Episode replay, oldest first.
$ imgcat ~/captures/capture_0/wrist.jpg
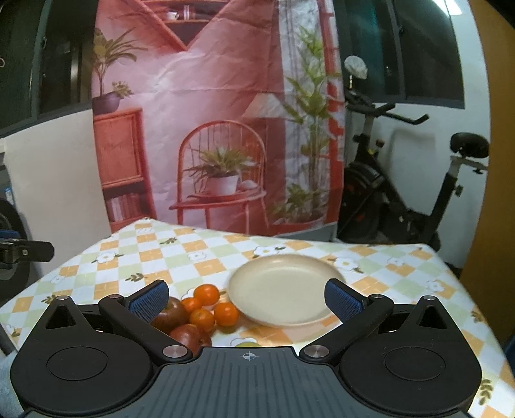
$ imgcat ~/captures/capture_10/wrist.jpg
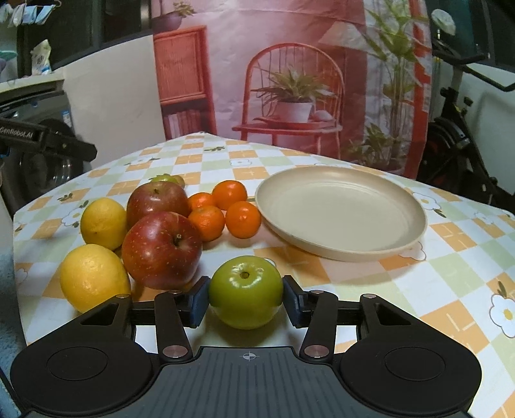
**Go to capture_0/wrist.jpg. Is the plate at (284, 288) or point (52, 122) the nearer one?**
the plate at (284, 288)

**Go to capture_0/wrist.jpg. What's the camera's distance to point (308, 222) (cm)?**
roughly 133.3 cm

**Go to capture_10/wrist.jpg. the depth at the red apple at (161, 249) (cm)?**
roughly 15.9 cm

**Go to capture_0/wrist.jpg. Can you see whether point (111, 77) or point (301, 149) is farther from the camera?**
point (301, 149)

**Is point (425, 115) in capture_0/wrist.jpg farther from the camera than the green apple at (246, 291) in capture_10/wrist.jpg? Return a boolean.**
true

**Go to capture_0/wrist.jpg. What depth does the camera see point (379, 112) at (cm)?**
roughly 88.5 cm

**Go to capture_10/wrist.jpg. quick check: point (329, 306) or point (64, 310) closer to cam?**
point (329, 306)

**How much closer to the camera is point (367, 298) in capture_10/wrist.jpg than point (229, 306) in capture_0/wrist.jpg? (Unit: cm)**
24.3 cm

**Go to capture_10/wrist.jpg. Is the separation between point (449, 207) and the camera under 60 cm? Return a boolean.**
true

